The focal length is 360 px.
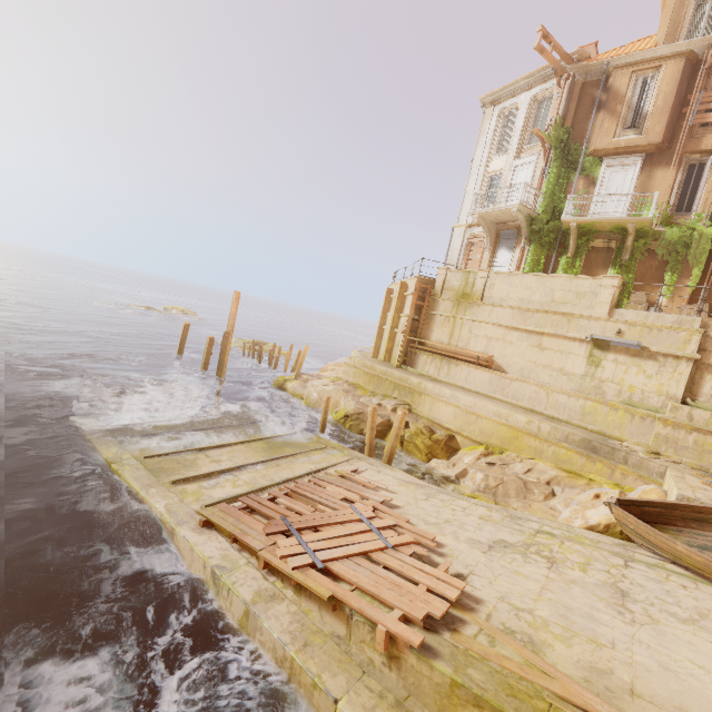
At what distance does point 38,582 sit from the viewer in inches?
255

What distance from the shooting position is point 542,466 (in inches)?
459

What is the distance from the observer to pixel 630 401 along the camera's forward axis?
1235 cm

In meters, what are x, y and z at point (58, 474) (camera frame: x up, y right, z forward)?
(-3.33, -8.37, 10.01)

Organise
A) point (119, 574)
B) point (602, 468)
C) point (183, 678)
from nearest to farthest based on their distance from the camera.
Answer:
point (183, 678) < point (119, 574) < point (602, 468)

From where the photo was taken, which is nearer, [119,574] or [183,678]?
[183,678]

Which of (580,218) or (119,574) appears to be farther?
(580,218)

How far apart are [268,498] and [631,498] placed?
26.9 feet

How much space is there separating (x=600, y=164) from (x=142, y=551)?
24.4m

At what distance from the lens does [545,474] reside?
37.2ft

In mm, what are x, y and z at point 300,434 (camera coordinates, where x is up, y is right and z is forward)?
(-3198, -2245, 14516)

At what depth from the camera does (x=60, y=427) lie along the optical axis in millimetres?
12695

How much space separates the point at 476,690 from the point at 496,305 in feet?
47.6

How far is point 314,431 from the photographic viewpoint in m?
17.1

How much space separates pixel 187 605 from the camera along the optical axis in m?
6.40

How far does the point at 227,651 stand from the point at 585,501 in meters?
9.15

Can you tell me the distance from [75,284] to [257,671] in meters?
94.2

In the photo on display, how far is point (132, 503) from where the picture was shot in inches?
334

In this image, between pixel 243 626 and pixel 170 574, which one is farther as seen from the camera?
pixel 170 574

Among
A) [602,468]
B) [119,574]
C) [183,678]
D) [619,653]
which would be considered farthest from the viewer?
[602,468]

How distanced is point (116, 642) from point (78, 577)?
1826mm

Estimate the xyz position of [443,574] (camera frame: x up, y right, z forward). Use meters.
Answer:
(-3.71, 1.48, 6.04)

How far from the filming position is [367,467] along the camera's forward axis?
39.2ft
